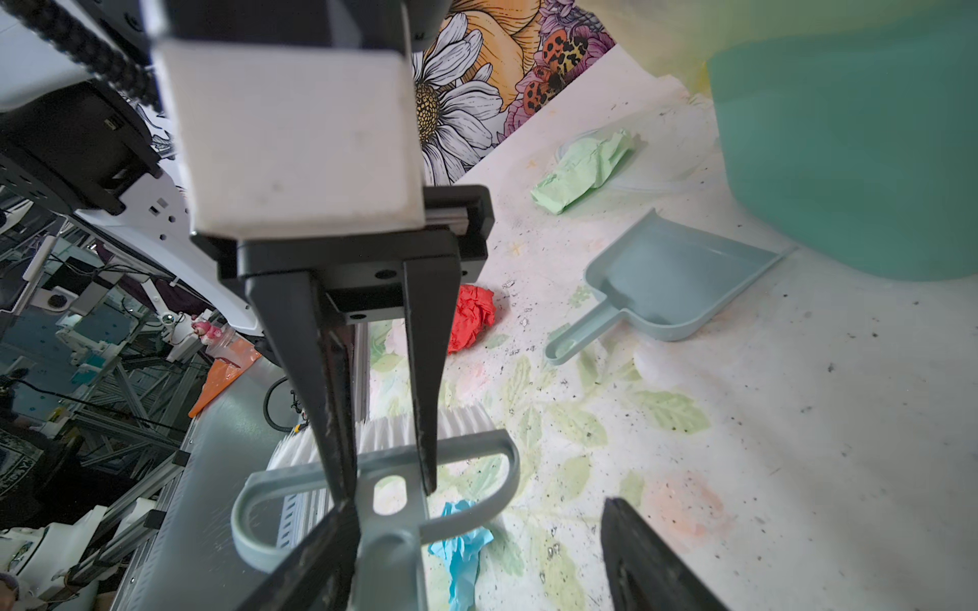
### How much distance separates the camera from the small blue scrap? Tell me briefly.
About 26.9cm from the camera.

### Could you tell me how far to the left or right the small blue scrap is from the fingers? Tell me briefly.
Around 1.6cm to the left.

### up or down, end-effector frame, gripper line to the small blue scrap, how far
Tell me briefly.
A correction of 18.3cm down.

